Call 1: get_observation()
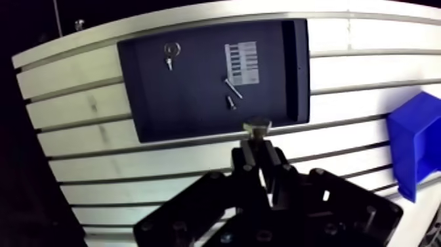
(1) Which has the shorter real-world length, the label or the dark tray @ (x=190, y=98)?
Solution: label
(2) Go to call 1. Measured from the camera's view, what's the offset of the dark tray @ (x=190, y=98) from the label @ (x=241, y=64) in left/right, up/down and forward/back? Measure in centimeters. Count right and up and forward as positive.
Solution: (-6.1, -3.8, +1.7)
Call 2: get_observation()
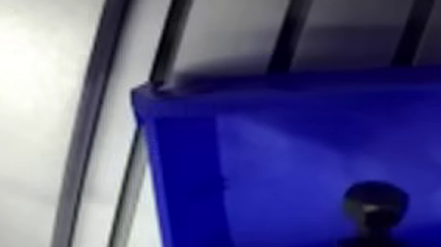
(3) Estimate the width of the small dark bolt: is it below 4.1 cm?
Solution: yes
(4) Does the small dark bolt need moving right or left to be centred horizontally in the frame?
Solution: left
